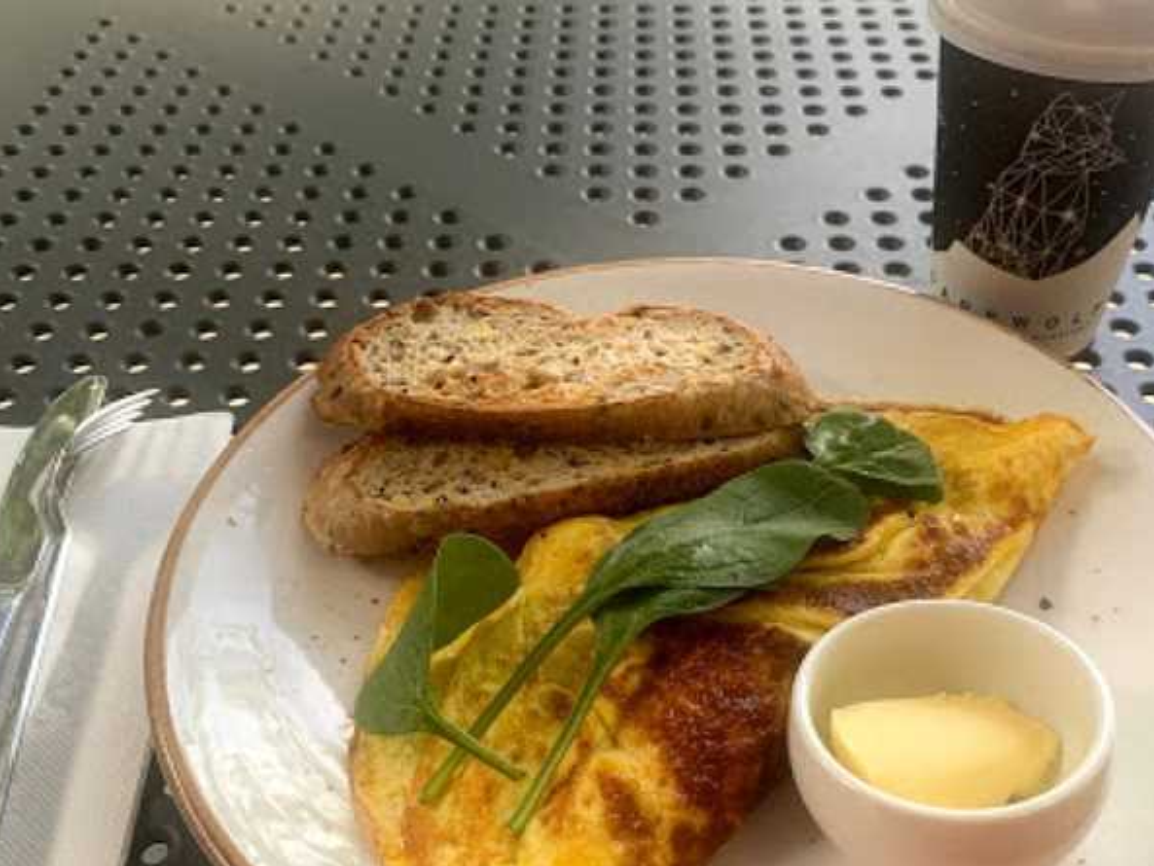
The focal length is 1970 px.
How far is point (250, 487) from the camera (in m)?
0.523
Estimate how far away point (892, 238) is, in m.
0.661
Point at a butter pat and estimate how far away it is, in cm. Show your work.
Position in the image: (946, 750)
Endpoints: (831, 736), (1057, 761)
Apparent span = sqrt((1057 - 831)^2 + (761 - 736)^2) = 227 px
Actual span: about 5.0 cm
Distance from the camera = focal length * actual span / apparent span = 1970 * 5.0 / 227 = 43.4 cm
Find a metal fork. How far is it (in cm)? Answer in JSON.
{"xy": [24, 670], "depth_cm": 48.6}
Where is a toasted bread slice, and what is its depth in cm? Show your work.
Position in the image: (557, 372)
Endpoints: (320, 368), (806, 384)
Apparent span = sqrt((806 - 320)^2 + (384 - 368)^2) = 486 px
Actual span: about 13.5 cm
Distance from the camera = focal length * actual span / apparent span = 1970 * 13.5 / 486 = 54.7 cm
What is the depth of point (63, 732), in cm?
47.7
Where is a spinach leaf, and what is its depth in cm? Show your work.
Position in the image: (699, 559)
Endpoints: (423, 789), (839, 477)
Apparent span = sqrt((839 - 423)^2 + (789 - 477)^2) = 520 px
Actual span: about 12.7 cm
Distance from the camera = focal length * actual span / apparent span = 1970 * 12.7 / 520 = 48.1 cm
